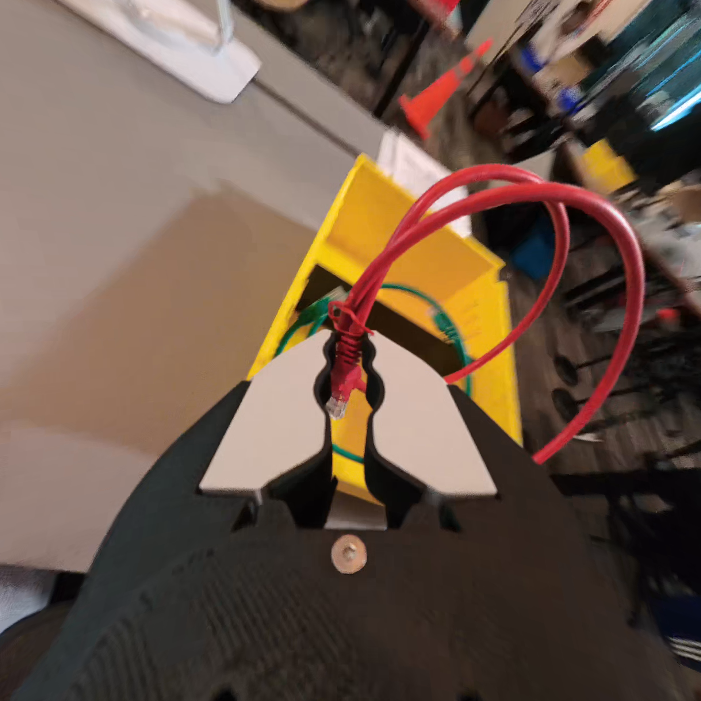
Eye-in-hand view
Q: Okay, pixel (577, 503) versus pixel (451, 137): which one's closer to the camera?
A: pixel (577, 503)
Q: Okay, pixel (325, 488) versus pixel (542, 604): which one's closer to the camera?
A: pixel (542, 604)
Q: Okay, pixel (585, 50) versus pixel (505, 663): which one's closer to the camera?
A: pixel (505, 663)
